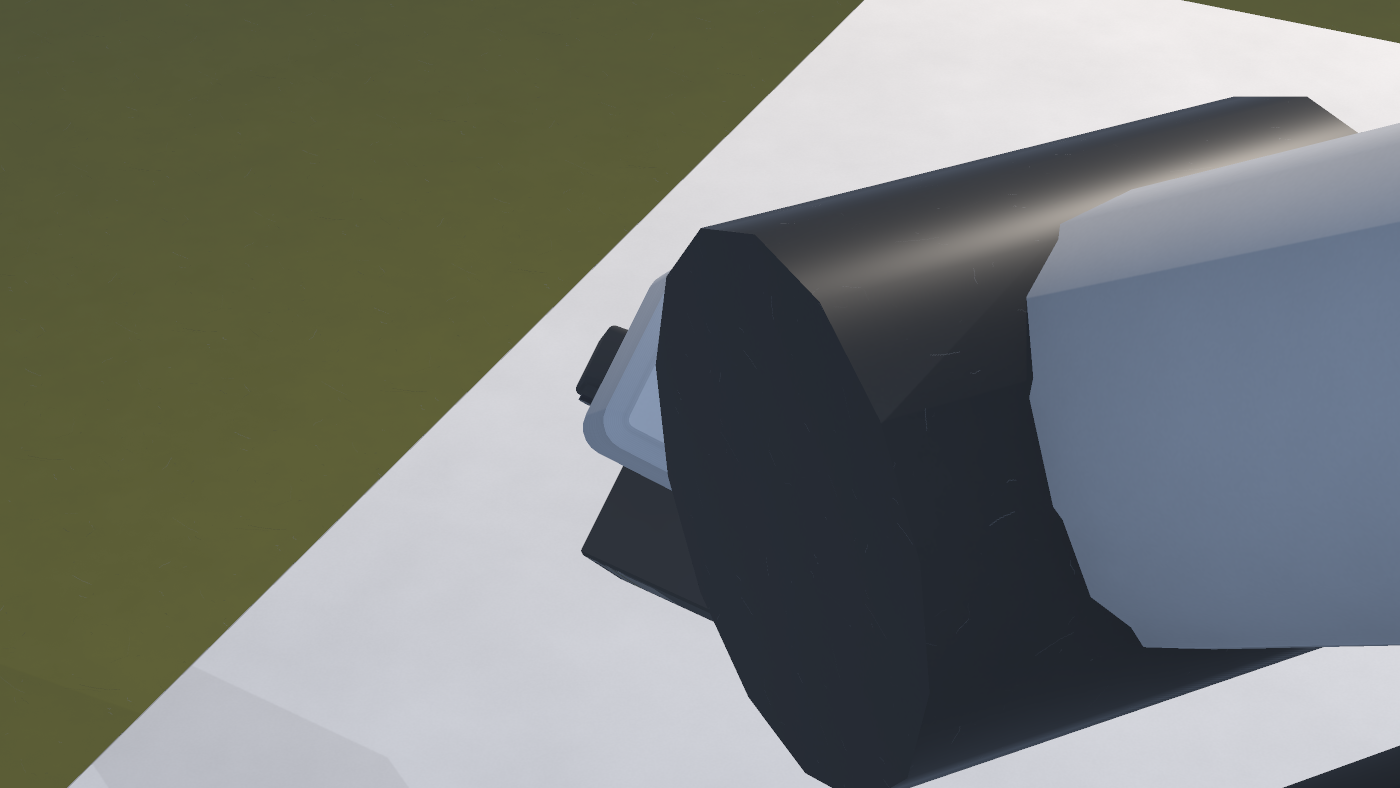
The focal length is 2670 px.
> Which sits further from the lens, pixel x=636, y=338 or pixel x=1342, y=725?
Pixel x=1342, y=725 is the farther one.
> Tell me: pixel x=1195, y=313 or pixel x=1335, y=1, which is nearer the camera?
Pixel x=1195, y=313 is in front.
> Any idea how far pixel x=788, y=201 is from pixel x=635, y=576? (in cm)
approx 39.5cm
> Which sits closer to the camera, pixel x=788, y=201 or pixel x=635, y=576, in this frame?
Pixel x=635, y=576 is closer.
